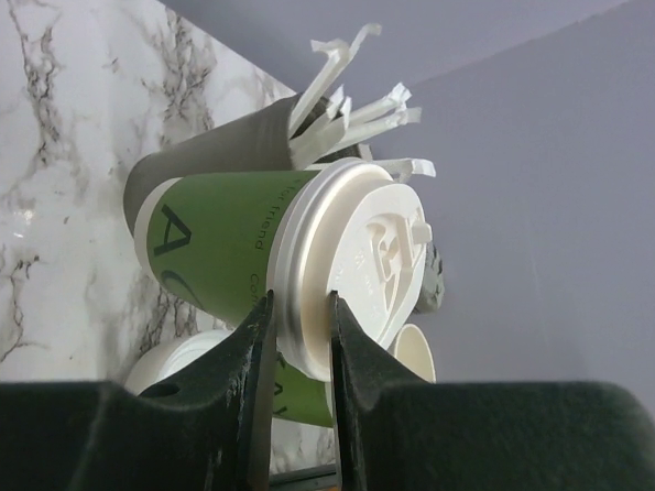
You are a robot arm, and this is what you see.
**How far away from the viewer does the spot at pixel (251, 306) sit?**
Approx. 16.3 centimetres.

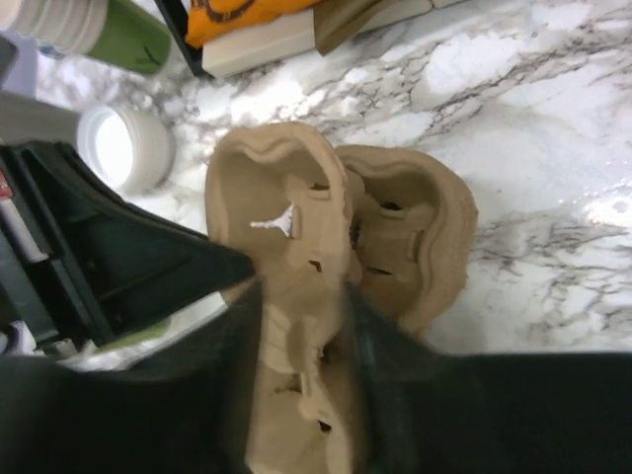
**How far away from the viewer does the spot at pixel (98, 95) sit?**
Approx. 55.8 centimetres.

